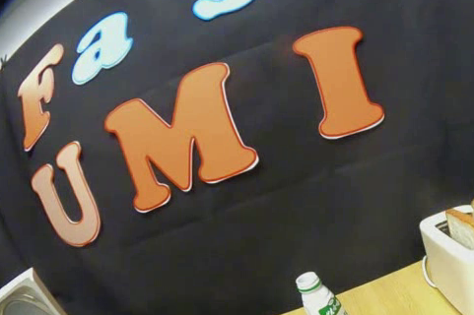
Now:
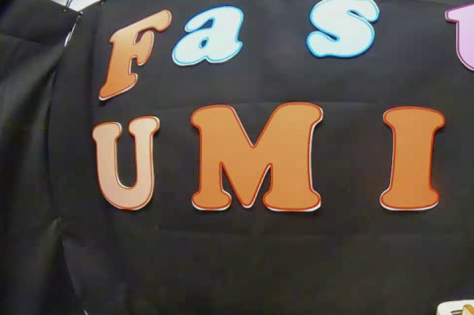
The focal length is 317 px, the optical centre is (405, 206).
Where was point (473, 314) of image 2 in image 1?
[460, 219]
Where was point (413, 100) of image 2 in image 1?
[320, 24]
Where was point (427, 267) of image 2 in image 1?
[397, 188]
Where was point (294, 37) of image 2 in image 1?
[180, 13]
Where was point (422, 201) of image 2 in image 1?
[366, 119]
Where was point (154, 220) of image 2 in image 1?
[111, 242]
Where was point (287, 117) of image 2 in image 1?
[194, 85]
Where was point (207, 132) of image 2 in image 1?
[124, 132]
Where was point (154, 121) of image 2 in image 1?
[75, 146]
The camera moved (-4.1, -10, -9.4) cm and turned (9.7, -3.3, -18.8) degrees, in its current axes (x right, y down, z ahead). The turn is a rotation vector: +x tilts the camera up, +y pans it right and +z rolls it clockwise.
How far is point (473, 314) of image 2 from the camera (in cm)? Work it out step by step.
Same point in image 1: (460, 219)
Lens distortion: too large to triangulate
Depth ≈ 55.8 cm
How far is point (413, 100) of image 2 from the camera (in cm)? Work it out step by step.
Same point in image 1: (320, 24)
Lens distortion: too large to triangulate
Depth ≈ 81.9 cm
